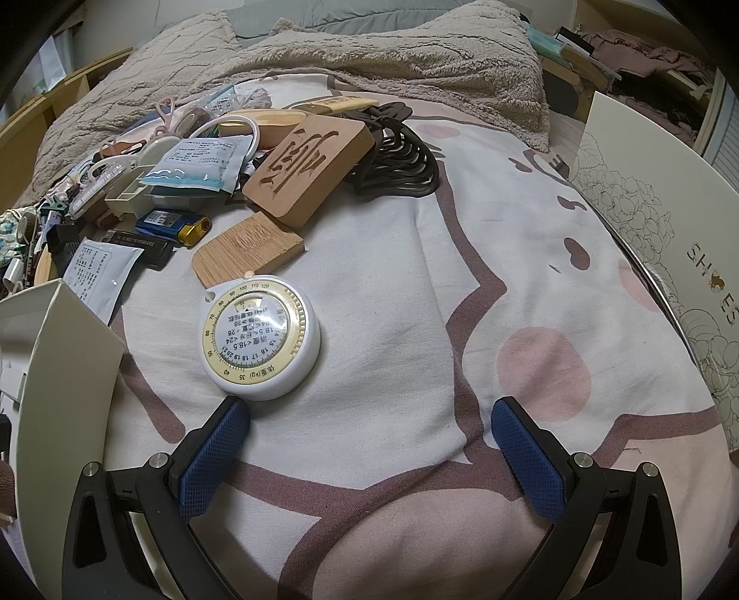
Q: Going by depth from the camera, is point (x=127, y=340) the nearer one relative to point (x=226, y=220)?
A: yep
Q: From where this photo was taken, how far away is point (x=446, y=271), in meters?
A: 0.129 m
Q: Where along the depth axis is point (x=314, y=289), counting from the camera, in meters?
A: 0.126 m
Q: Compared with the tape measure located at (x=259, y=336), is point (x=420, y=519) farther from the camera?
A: nope
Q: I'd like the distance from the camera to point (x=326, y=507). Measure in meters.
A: 0.072 m
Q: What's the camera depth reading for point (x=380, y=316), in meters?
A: 0.115 m
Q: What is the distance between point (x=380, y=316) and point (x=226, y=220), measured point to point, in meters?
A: 0.120 m
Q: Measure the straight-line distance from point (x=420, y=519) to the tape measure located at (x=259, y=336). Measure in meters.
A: 0.083 m
